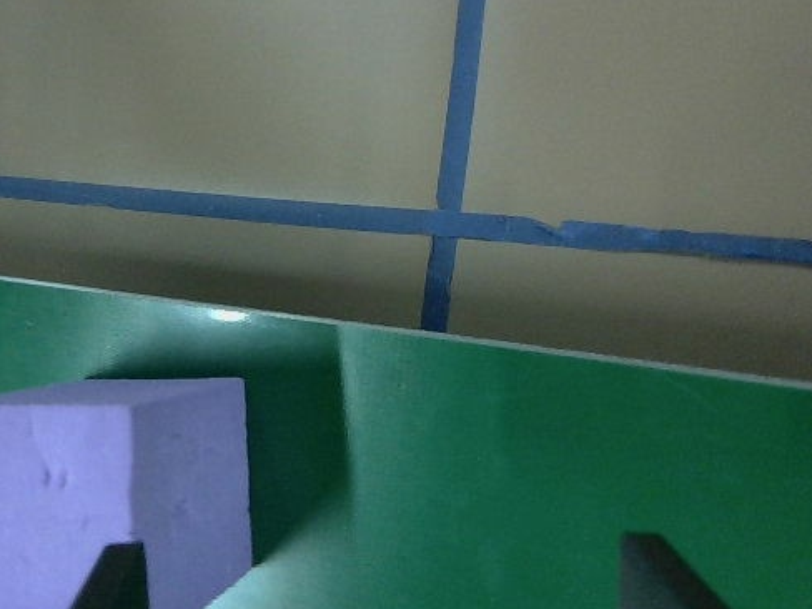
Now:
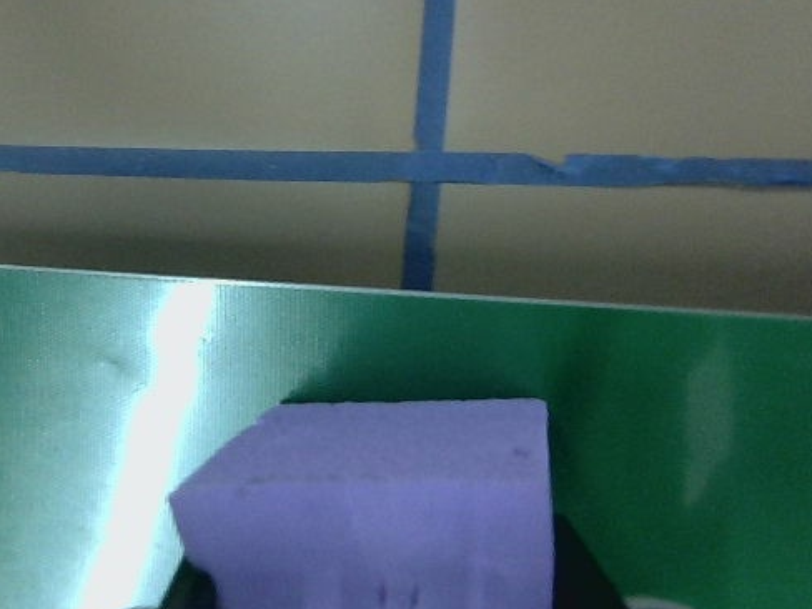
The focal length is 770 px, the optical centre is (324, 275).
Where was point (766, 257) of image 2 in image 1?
[728, 317]
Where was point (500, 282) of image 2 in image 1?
[502, 324]
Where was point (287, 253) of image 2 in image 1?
[327, 289]
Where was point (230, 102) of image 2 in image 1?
[287, 160]
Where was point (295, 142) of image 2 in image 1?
[338, 196]
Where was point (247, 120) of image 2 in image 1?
[300, 176]
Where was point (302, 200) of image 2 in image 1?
[341, 245]
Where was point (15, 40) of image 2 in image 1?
[115, 98]
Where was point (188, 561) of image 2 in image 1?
on the gripper
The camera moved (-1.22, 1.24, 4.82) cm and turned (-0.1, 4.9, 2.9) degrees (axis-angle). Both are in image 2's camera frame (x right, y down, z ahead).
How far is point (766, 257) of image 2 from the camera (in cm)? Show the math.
Same point in image 1: (728, 317)
Lens distortion: small
With the camera's turn undone = (728, 317) rotated by (0.1, -4.9, -2.9) degrees = (649, 296)
Shift in x = 649 - 766 = -117 px
Pixels from centre = 649 - 324 = 325 px
Depth = (focal length · move right - pixels from centre · move ahead) / shift = (770 · (-1.22) - 325 · 4.82) / (-117) = (-939.4 - 1566.5) / (-117) = -2505.9 / (-117) = 21.4 cm
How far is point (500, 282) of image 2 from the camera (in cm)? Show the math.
Same point in image 1: (502, 324)
Lens distortion: small
With the camera's turn undone = (502, 324) rotated by (0.1, -4.9, -2.9) degrees = (436, 315)
Shift in x = 436 - 500 = -64 px
Pixels from centre = 436 - 324 = 112 px
Depth = (focal length · move right - pixels from centre · move ahead) / shift = (770 · (-1.22) - 112 · 4.82) / (-64) = (-939.4 - 539.84) / (-64) = -1479.24 / (-64) = 23.1 cm
